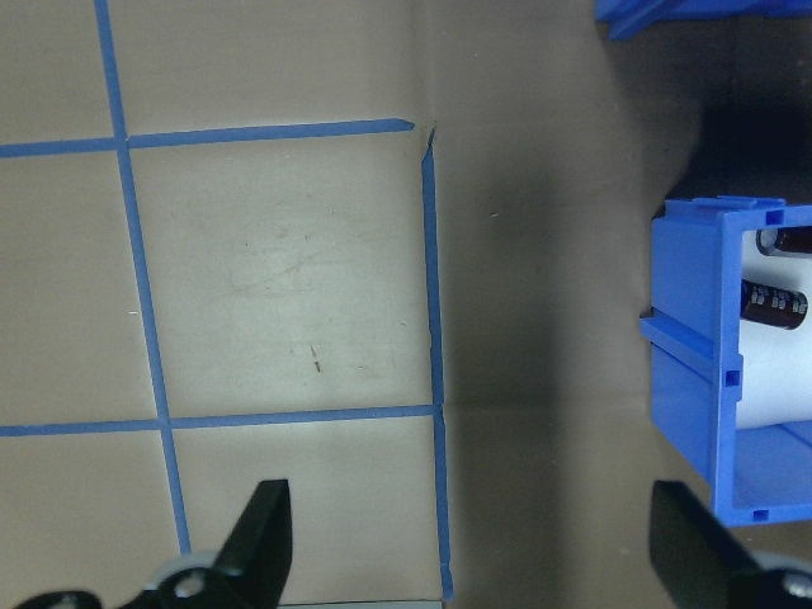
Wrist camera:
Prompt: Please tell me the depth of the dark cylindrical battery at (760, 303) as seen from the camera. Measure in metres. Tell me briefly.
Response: Around 0.452 m.

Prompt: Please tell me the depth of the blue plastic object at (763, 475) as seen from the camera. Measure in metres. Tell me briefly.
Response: Somewhere near 0.433 m.

